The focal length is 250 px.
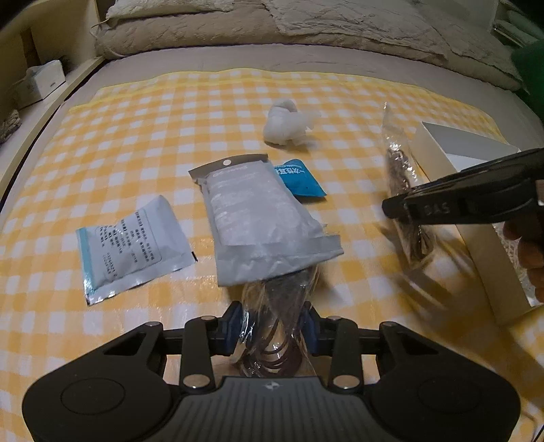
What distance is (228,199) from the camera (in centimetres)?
18.5

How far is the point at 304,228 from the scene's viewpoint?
0.153m

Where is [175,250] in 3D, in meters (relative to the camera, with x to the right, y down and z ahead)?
(-0.075, 0.003, 0.188)

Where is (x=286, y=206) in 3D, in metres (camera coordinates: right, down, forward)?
(0.010, -0.026, 0.166)

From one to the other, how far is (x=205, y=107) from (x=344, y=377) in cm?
37.5

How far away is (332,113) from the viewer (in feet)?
1.127

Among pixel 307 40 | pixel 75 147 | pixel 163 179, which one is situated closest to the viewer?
pixel 163 179

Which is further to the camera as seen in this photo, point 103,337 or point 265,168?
point 265,168

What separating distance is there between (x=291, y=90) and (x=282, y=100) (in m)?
0.125

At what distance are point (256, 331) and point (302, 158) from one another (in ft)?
0.713

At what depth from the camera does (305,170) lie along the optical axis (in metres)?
0.248

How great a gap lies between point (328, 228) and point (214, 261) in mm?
107

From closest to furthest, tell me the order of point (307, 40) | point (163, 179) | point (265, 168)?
point (265, 168) → point (163, 179) → point (307, 40)

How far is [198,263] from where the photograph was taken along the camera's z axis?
192mm

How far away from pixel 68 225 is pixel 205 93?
29.1 cm

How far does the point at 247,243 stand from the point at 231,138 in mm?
193

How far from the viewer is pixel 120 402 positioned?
4.6cm

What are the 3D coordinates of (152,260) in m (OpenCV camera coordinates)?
(-0.091, 0.011, 0.180)

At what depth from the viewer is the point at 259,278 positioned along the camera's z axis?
13.9 centimetres

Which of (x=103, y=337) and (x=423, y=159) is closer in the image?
(x=103, y=337)

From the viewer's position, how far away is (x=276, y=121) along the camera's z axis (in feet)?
0.891

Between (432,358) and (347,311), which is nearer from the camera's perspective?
(432,358)

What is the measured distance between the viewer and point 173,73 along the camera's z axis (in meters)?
0.378
